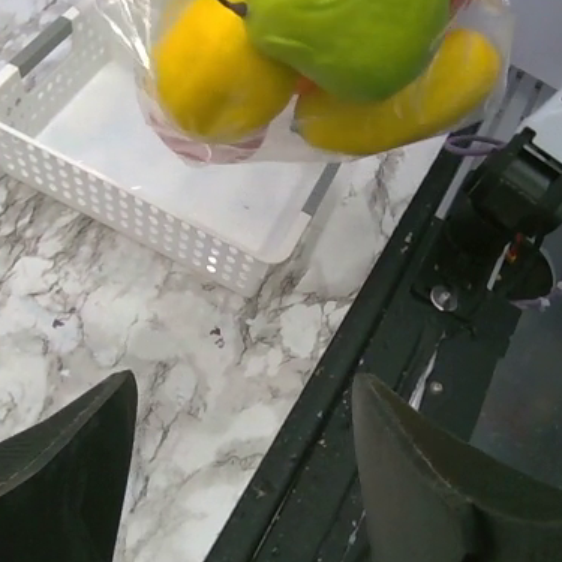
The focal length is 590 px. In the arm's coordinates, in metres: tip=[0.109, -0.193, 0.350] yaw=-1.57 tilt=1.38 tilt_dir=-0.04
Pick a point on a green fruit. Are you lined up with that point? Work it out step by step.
Green fruit: at (352, 15)
Where the gripper would land, going straight down: (165, 548)
Error right in the image ≈ 0.036 m
Error up in the image ≈ 0.148 m
Image right, in the arm's axes = (cos(yaw), sin(yaw)) = (cos(-1.57), sin(-1.57)) = (0.001, -1.000)
Image up, in the arm's axes = (-sin(yaw), cos(yaw)) = (1.000, 0.001)
Move = error right × image right + error up × image up = 0.036 × (0.001, -1.000) + 0.148 × (1.000, 0.001) = (0.148, -0.036) m
New position = tip + move = (0.109, -0.193) + (0.148, -0.036) = (0.257, -0.229) m
Length of the move = √(0.148² + (-0.036)²) = 0.152 m
Lined up (within 0.02 m)? 0.152 ≥ 0.02, so no
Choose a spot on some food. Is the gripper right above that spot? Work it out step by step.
Food: at (460, 78)
Where the gripper would land, going straight down: (165, 548)
Error right in the image ≈ 0.105 m
Error up in the image ≈ 0.175 m
Image right, in the arm's axes = (cos(yaw), sin(yaw)) = (cos(-1.57), sin(-1.57)) = (0.001, -1.000)
Image up, in the arm's axes = (-sin(yaw), cos(yaw)) = (1.000, 0.001)
Move = error right × image right + error up × image up = 0.105 × (0.001, -1.000) + 0.175 × (1.000, 0.001) = (0.175, -0.105) m
New position = tip + move = (0.109, -0.193) + (0.175, -0.105) = (0.284, -0.298) m
Length of the move = √(0.175² + (-0.105)²) = 0.204 m
Lined up (within 0.02 m)? 0.204 ≥ 0.02, so no
